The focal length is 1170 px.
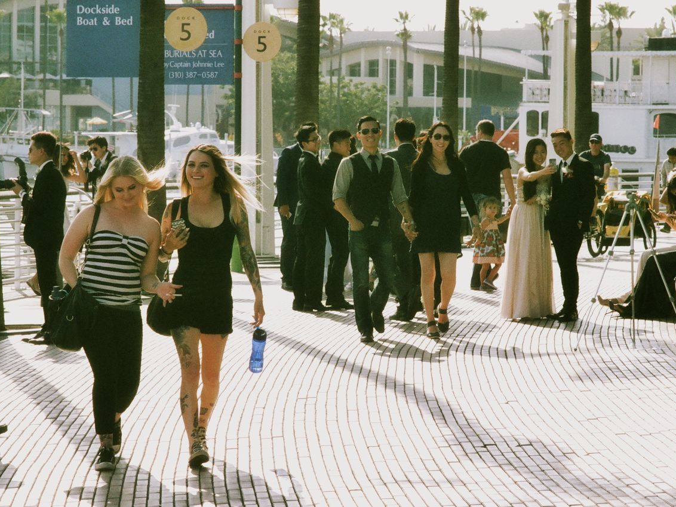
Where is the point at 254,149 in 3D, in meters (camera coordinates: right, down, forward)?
(-1.37, -1.71, 19.24)

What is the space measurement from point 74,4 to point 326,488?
16373 millimetres

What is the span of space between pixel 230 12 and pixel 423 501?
15.6 meters

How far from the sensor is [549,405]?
768cm

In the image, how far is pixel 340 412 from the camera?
7.45 m

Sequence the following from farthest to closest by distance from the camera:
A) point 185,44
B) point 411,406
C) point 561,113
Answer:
point 561,113 → point 185,44 → point 411,406

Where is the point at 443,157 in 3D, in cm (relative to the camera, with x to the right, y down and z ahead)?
(98, -88, 1081)

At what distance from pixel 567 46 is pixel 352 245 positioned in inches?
638

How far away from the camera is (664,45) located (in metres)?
48.2

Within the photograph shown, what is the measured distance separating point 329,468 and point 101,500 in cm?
122

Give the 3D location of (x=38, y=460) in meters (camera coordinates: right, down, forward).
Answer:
(-1.61, 1.11, 6.29)

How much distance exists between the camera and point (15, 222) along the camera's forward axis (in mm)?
16067

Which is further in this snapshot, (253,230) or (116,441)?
(253,230)

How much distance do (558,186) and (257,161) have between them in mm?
7487

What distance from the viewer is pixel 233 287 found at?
15.9 metres

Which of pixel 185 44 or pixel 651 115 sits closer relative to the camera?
pixel 185 44

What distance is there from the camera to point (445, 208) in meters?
10.7

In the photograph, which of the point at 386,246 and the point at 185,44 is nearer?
the point at 386,246

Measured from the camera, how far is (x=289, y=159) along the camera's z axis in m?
13.7

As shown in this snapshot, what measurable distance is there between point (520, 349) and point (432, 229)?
137 centimetres

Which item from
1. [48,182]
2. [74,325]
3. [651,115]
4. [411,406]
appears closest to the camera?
[74,325]

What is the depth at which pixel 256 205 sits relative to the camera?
6.63 metres

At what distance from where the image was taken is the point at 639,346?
33.1 feet
